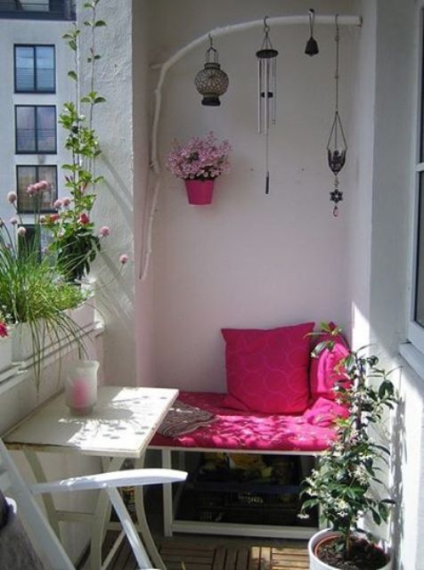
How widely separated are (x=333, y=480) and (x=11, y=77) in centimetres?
238

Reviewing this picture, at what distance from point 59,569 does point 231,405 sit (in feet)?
5.30

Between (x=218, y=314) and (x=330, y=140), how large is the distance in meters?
1.19

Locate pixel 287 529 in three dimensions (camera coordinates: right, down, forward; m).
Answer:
(0.37, 1.20, 2.96)

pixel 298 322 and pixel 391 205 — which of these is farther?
pixel 298 322

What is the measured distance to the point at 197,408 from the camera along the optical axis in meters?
3.27

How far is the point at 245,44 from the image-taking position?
3.41 metres

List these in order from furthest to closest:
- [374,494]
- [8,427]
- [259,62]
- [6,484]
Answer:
[259,62], [374,494], [8,427], [6,484]

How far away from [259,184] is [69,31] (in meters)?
1.29

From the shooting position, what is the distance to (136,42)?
3092mm

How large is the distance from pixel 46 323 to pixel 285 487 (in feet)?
4.84

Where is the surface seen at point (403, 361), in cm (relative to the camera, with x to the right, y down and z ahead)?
(75, 30, 237)

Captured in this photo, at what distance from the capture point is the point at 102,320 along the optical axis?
3.07 metres

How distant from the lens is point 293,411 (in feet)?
10.7

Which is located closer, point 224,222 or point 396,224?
point 396,224

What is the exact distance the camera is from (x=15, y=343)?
220 centimetres

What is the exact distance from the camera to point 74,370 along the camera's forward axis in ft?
7.48

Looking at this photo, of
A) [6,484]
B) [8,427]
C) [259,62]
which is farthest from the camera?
[259,62]

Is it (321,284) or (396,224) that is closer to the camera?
(396,224)

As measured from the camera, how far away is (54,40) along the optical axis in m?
3.05

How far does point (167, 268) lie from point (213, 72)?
113 cm

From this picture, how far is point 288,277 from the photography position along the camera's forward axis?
11.5 feet

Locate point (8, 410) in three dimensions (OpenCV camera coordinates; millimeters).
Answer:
(-734, 452, 2178)
